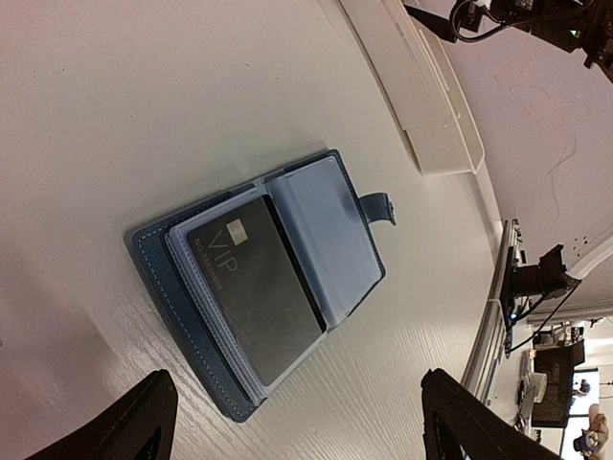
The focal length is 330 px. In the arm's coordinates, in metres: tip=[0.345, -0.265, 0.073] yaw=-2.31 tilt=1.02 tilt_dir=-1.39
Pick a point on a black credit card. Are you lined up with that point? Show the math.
Black credit card: at (247, 263)
Where the gripper would land if lowered vertically: (202, 368)
Error right in the picture ≈ 0.016 m
Error up in the picture ≈ 0.051 m
Picture right, in the arm's axes = (cos(yaw), sin(yaw)) = (cos(-2.31), sin(-2.31)) = (-0.674, -0.739)
Picture up, in the arm's axes = (-sin(yaw), cos(yaw)) = (0.739, -0.674)
Move = error right * picture right + error up * picture up = 0.016 * (-0.674, -0.739) + 0.051 * (0.739, -0.674) = (0.027, -0.046) m
Target = tip + move = (0.345, -0.265) + (0.027, -0.046) = (0.372, -0.311) m
Distance to move = sqrt(0.027^2 + (-0.046)^2) = 0.053 m
Lined up (within 0.02 m)? 0.053 >= 0.02, so no
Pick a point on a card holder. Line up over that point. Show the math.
Card holder: at (307, 198)
Where the gripper would land if lowered vertically: (202, 368)
Error right in the picture ≈ 0.059 m
Error up in the picture ≈ 0.096 m
Picture right, in the arm's axes = (cos(yaw), sin(yaw)) = (cos(-2.31), sin(-2.31)) = (-0.674, -0.739)
Picture up, in the arm's axes = (-sin(yaw), cos(yaw)) = (0.739, -0.674)
Move = error right * picture right + error up * picture up = 0.059 * (-0.674, -0.739) + 0.096 * (0.739, -0.674) = (0.031, -0.108) m
Target = tip + move = (0.345, -0.265) + (0.031, -0.108) = (0.376, -0.373) m
Distance to move = sqrt(0.031^2 + (-0.108)^2) = 0.112 m
Lined up already (within 0.02 m)? 0.112 >= 0.02, so no
